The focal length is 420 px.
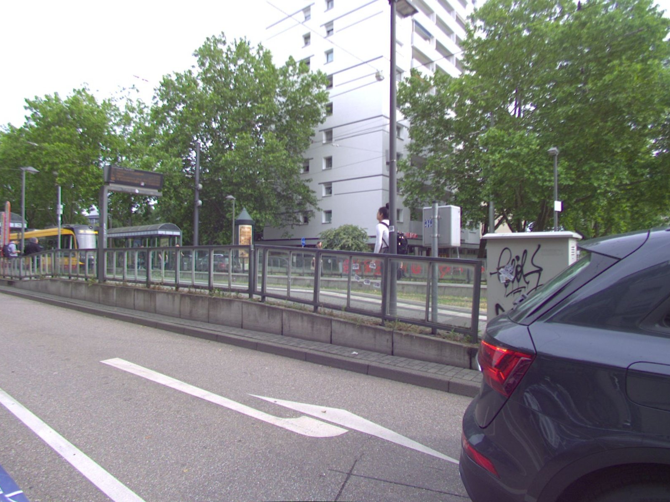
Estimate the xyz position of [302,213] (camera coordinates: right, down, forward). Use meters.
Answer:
(-3.31, -3.61, 41.67)

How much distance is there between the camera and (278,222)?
39.4 m

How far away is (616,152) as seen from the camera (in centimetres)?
3038

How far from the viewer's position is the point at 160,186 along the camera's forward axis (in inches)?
487

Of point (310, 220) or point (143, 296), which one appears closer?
point (143, 296)

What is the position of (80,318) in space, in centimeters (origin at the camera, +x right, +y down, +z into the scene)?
(-607, 156, 963)

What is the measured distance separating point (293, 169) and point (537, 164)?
19.5m

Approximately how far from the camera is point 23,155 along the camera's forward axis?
3970cm

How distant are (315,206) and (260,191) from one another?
6.44 m

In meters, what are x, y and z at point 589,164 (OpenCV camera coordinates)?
(15.11, -5.01, 25.72)

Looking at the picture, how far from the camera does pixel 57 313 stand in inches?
403

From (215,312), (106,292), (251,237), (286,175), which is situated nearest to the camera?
(215,312)

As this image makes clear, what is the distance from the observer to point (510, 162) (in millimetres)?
24707

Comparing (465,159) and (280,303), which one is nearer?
(280,303)

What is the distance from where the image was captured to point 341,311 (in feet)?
20.8

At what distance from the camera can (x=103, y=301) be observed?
34.9 feet

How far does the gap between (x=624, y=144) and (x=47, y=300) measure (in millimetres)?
29310

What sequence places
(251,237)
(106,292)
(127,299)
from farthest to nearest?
1. (251,237)
2. (106,292)
3. (127,299)

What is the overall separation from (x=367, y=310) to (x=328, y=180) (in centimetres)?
3861

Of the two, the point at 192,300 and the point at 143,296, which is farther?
the point at 143,296

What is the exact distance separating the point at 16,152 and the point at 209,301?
152ft

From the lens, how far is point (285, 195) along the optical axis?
4745cm

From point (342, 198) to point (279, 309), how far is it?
36.3m
